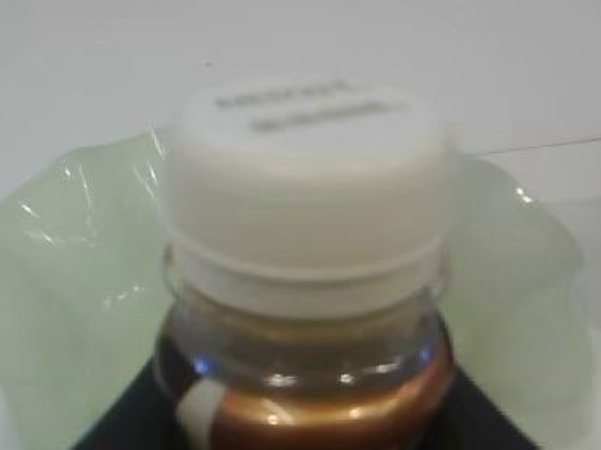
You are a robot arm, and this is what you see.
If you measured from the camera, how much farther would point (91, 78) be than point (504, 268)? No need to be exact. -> 24 cm.
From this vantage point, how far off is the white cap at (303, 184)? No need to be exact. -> 8 cm.
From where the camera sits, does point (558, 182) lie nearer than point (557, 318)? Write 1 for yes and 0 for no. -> 0
